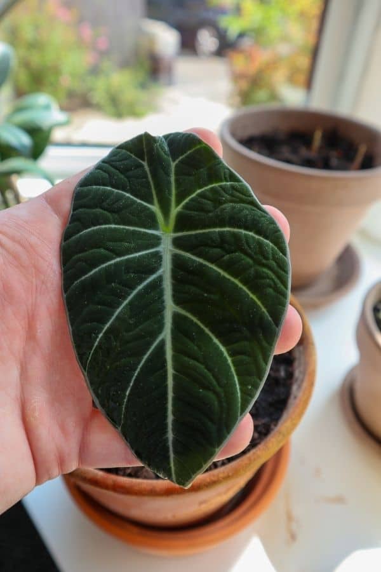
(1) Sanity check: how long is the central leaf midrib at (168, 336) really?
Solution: Roughly 9.5 cm.
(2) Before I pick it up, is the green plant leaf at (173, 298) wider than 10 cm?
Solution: No.
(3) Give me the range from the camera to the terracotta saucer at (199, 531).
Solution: Roughly 36.1 cm.
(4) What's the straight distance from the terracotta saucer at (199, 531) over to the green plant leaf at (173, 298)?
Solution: Roughly 13.3 cm.
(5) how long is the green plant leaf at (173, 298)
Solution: Roughly 13.3 cm.
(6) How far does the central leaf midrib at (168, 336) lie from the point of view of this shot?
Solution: Roughly 28.6 cm.
